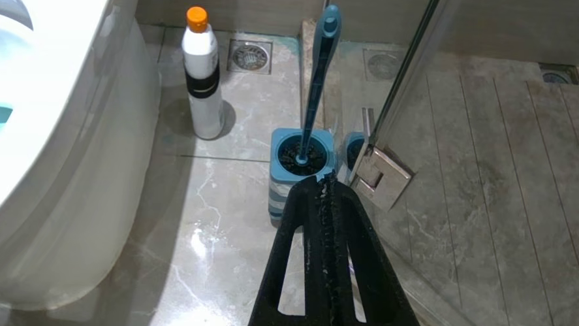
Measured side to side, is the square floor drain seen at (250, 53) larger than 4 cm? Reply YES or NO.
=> YES.
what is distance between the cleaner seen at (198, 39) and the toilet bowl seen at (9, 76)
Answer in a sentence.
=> The straight-line distance between the cleaner seen at (198, 39) and the toilet bowl seen at (9, 76) is 26.6 cm.
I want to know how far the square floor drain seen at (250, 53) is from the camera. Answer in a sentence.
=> The estimated depth of the square floor drain seen at (250, 53) from the camera is 94.5 cm.
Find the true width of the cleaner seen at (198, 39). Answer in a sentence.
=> The estimated width of the cleaner seen at (198, 39) is 5.8 cm.
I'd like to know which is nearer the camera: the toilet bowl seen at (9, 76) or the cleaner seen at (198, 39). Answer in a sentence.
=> Between the toilet bowl seen at (9, 76) and the cleaner seen at (198, 39), the lens is nearest to the toilet bowl.
